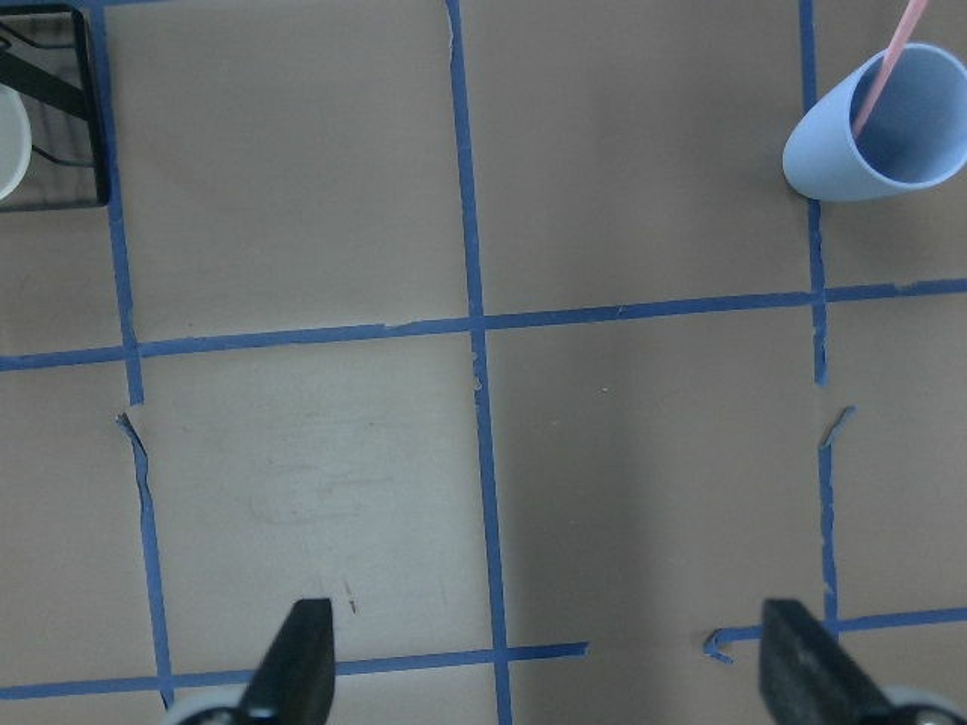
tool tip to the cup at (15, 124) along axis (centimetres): 27
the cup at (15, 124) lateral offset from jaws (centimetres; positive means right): -29
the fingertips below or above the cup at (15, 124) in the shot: below
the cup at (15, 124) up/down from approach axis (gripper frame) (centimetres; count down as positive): -17
